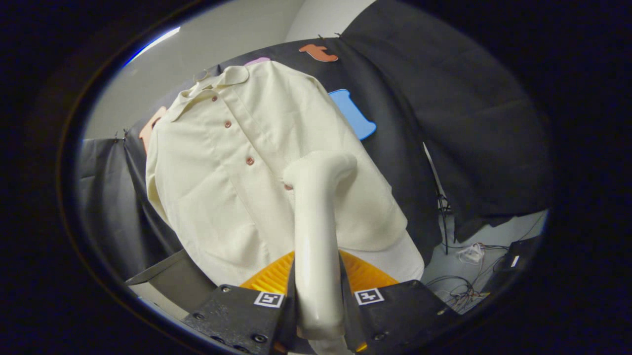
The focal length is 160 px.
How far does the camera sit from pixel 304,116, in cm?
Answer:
27.4 cm or so.
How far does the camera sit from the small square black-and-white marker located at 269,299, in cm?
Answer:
6.1 cm or so.
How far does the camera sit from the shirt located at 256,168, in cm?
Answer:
25.2 cm or so.
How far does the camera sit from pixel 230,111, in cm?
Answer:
26.2 cm or so.
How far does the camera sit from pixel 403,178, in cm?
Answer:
67.5 cm or so.
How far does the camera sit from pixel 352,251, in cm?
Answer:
24.7 cm or so.
